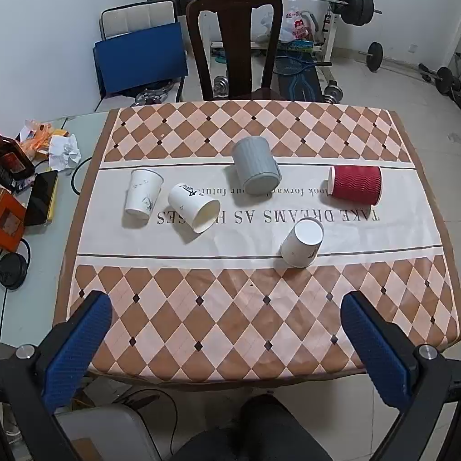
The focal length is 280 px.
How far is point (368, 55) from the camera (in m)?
2.13
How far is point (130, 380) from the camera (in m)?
0.44
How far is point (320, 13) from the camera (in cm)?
190.0
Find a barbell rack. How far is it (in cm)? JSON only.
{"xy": [340, 3], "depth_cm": 151.3}
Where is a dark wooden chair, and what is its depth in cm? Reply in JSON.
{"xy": [234, 44], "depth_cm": 105.7}
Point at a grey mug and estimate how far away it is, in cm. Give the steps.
Pixel: (257, 171)
Opposite edges: (244, 137), (266, 194)
Size in pixels = √((266 − 244)² + (194 − 137)²) = 61 px
True size ≈ 12.4 cm
Distance from the camera = focal length × true size ÷ size in pixels = 280 × 12.4 ÷ 61 = 56.9 cm
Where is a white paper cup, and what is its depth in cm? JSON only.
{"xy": [144, 197], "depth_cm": 53.0}
